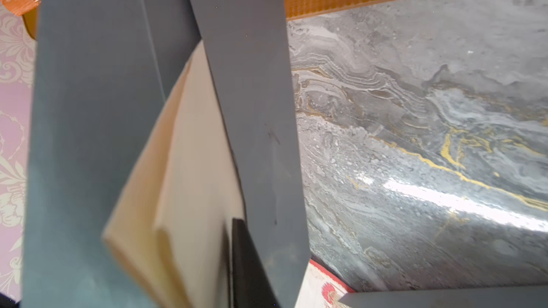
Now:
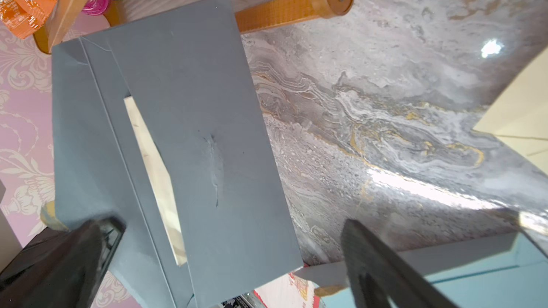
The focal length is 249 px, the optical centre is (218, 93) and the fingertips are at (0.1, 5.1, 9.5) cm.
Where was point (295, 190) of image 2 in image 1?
[346, 205]
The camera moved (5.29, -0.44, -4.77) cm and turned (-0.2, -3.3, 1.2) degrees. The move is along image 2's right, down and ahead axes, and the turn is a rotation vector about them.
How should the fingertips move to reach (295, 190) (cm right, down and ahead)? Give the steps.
Same point in image 1: (346, 205)
Lens distortion: small
Without the rotation = (346, 205) rotated by (0.2, 3.3, -1.2) degrees = (367, 205)
Parallax in x = 367 − 295 = 72 px
Pixels from centre = 367 − 218 = 149 px
Depth = (focal length × move right − pixels from centre × move ahead) ÷ parallax = (249 × 5.29 − 149 × (-4.77)) ÷ 72 = (1317.21 − (-710.73)) ÷ 72 = 2027.94 ÷ 72 = 28.2 cm
Right of the camera ≈ 8.7 cm
Down from the camera ≈ 10.3 cm
From the fingertips = (right, down, depth) − fingertips = (8.7, 10.3, 28.2) − (0.1, 5.1, 9.5) = (8.6, 5.2, 18.7) cm
Would the fingertips close on that exact spot? no
